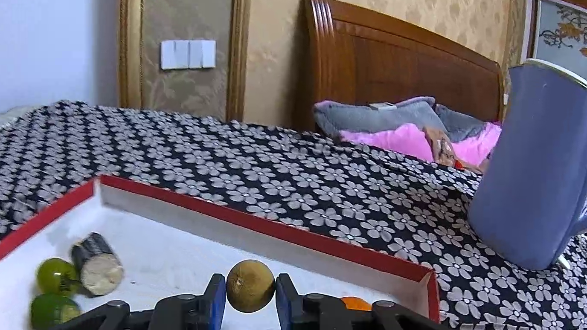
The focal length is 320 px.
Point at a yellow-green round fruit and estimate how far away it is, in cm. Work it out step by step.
Position in the image: (249, 280)
Opposite edges: (250, 259), (250, 312)
Size in pixels = 312 - 259 = 53 px
True size ≈ 2.3 cm
Depth = focal length · true size / size in pixels = 320 · 2.3 / 53 = 13.9 cm
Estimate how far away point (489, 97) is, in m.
1.584
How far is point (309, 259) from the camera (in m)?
0.243
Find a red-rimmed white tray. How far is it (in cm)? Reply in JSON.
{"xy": [171, 240], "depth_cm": 26.8}
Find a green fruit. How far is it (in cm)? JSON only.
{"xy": [50, 309], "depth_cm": 16.4}
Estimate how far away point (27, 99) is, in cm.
77.7
